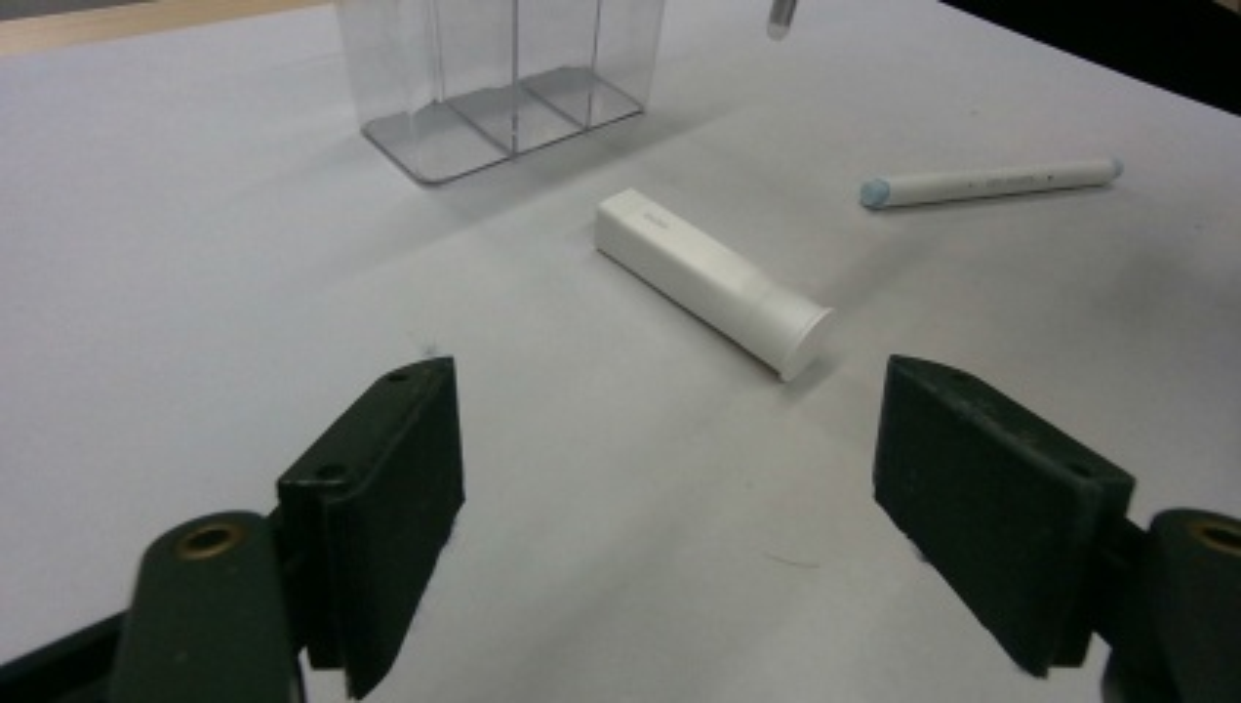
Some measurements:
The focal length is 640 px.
The scene depth at the white marker at (987, 183) is 29.0 centimetres.
The estimate for the length of the white cap-like tube at (715, 279) is 9.1 centimetres.
The physical width of the white cap-like tube at (715, 279) comes out to 2.4 centimetres.
